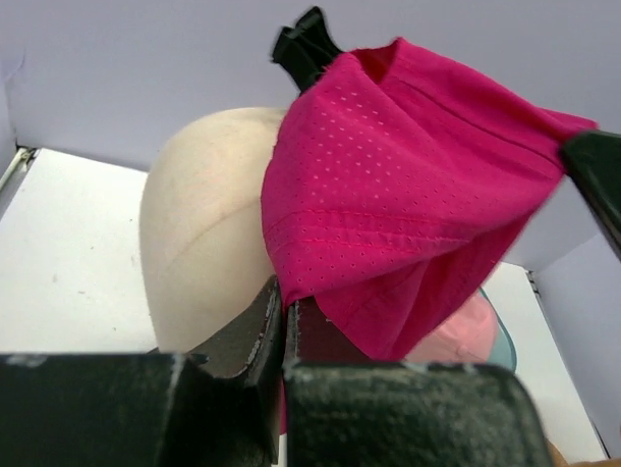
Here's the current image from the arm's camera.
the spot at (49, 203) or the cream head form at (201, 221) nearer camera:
The cream head form at (201, 221).
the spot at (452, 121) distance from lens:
6.3 inches.
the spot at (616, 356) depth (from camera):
33.3 inches.
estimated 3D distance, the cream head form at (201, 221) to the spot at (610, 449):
39.6 inches.
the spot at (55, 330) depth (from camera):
20.6 inches.
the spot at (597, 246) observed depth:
36.8 inches.
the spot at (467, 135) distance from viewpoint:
6.3 inches.
